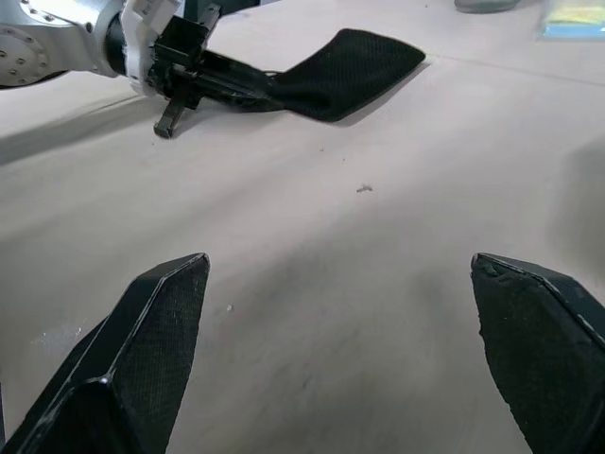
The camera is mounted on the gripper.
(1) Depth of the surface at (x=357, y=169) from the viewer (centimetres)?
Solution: 21.4 centimetres.
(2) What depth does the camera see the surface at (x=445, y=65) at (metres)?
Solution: 0.312 metres.
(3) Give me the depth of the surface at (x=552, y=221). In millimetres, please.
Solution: 161 millimetres.
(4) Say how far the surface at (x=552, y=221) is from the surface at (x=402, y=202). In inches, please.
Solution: 2.6 inches.
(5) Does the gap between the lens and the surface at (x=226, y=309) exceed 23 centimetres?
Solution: No.
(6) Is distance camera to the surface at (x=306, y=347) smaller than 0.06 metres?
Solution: No.
